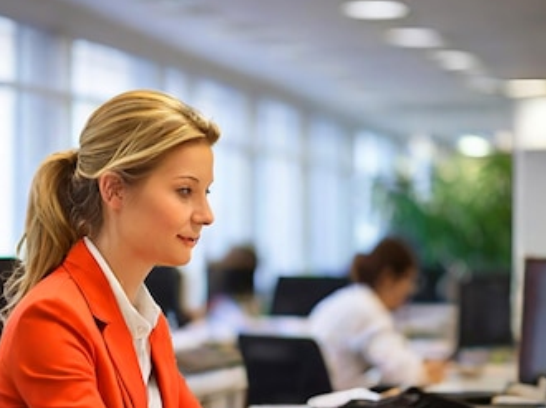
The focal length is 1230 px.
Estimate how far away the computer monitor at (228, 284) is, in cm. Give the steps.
Opposite edges: (207, 282), (254, 282)
Real size ≈ 30.6 cm
Size in the image = 254 − 207 = 47 px
Depth = focal length × real size ÷ size in the image = 1230 × 30.6 ÷ 47 = 800.8 cm
